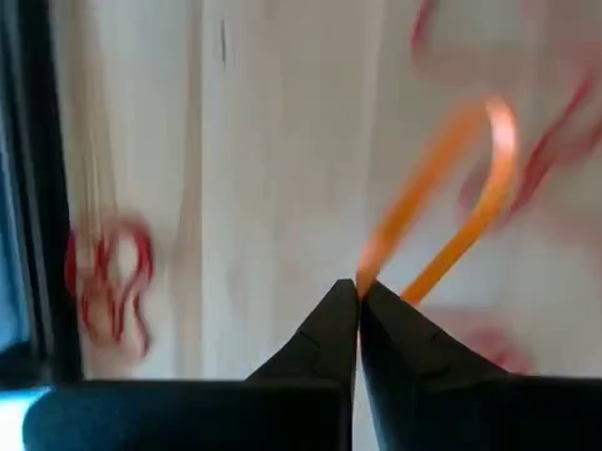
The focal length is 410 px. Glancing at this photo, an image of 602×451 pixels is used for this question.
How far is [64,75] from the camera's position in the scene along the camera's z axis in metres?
0.233

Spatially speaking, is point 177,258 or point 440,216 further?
point 177,258

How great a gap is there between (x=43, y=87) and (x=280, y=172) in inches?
5.74

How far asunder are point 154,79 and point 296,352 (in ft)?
0.627

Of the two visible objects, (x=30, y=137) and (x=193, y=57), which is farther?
(x=30, y=137)

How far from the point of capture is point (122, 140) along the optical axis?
22.9 centimetres

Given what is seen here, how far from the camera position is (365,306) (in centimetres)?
8.7

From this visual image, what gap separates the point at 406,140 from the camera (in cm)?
17.5

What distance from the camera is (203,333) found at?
239 millimetres

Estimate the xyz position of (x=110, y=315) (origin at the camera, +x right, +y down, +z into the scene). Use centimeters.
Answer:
(-11.9, 5.6, 26.1)

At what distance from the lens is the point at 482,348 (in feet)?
0.597

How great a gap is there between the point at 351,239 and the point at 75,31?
0.608 feet

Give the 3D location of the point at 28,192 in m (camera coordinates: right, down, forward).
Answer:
(-0.155, -0.019, 0.239)

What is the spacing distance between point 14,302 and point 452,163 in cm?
29.6

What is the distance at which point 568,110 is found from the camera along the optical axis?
0.492ft

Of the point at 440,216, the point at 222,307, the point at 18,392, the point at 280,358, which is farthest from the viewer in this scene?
the point at 18,392

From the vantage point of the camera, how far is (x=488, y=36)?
15.5 centimetres
